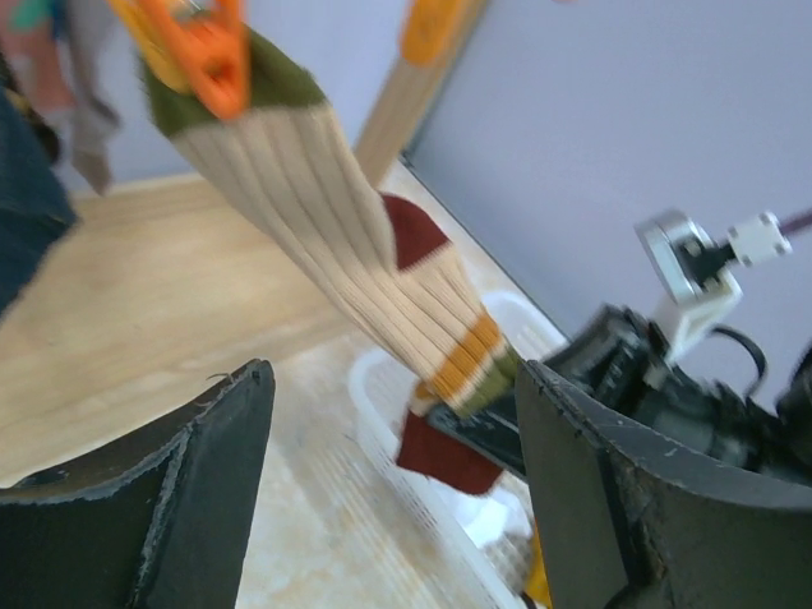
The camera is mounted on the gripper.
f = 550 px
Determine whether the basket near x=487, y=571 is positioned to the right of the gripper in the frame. yes
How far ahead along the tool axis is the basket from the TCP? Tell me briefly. Around 30 mm forward.
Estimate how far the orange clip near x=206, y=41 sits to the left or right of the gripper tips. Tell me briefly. 62 mm left.
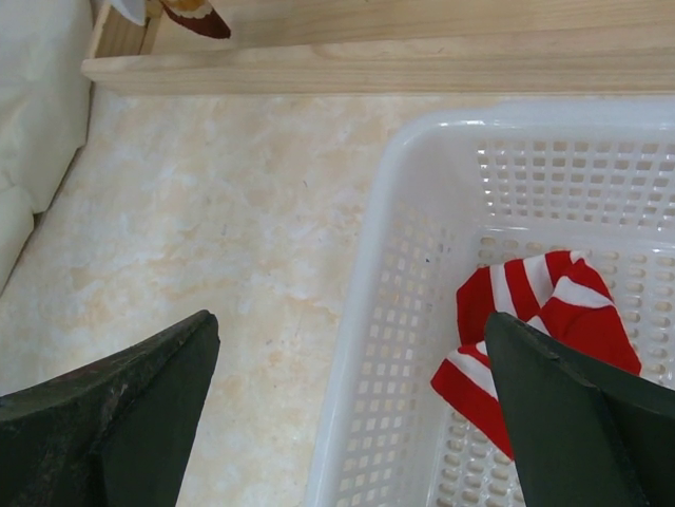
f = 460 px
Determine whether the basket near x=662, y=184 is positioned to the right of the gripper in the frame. yes
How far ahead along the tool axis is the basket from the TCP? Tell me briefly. Around 104 mm forward.
